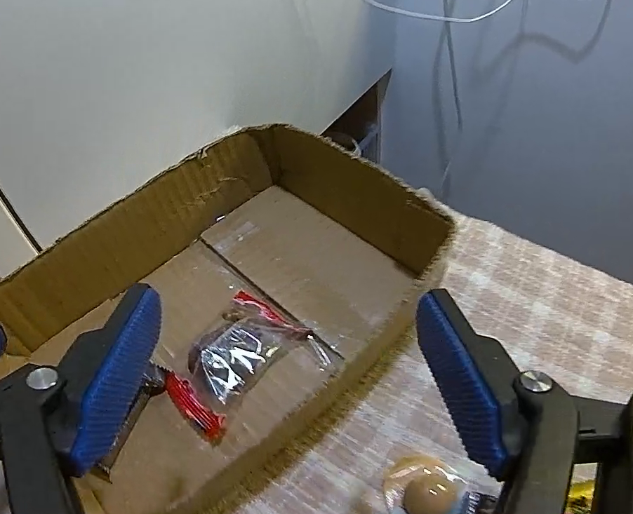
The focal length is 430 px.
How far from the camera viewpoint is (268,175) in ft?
1.092

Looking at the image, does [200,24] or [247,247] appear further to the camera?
[200,24]

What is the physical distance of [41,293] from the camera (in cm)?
23.9

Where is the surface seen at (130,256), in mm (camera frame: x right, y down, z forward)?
(-126, 3, 278)

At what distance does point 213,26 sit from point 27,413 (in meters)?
0.377

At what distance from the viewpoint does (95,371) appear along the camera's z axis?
79 mm

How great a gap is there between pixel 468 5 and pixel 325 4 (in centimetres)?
24.4

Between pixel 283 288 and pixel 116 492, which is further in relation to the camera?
pixel 283 288

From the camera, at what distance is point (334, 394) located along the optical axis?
21.1 cm

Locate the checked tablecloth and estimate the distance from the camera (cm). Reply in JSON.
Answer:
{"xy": [563, 299], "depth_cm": 26.1}

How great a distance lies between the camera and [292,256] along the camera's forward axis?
0.296 meters

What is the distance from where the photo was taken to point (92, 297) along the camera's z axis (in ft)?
0.882

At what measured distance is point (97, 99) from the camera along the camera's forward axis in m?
0.288

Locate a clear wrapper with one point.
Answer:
[430,499]

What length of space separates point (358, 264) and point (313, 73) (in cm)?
33.3

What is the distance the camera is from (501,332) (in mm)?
254

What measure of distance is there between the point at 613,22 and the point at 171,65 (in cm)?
57.3

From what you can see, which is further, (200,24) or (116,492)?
(200,24)

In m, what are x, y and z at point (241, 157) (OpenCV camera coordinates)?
(-0.055, -0.073, 0.309)
